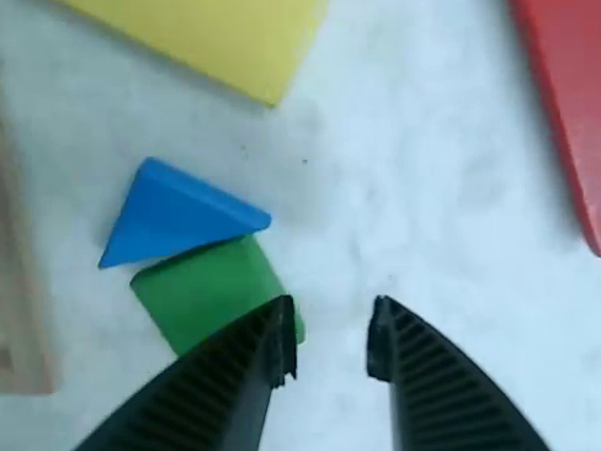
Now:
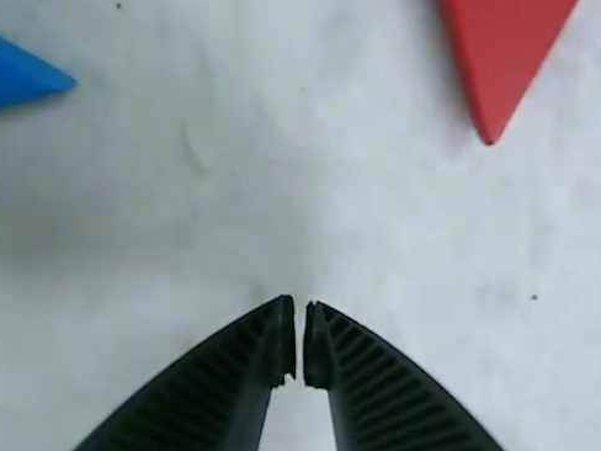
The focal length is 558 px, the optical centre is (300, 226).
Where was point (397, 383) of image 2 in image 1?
on the gripper
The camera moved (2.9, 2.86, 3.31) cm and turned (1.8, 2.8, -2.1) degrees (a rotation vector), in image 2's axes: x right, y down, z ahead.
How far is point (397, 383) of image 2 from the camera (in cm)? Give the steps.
Match in image 1: it moves with the camera, so can't triangulate
Depth ≈ 9.9 cm
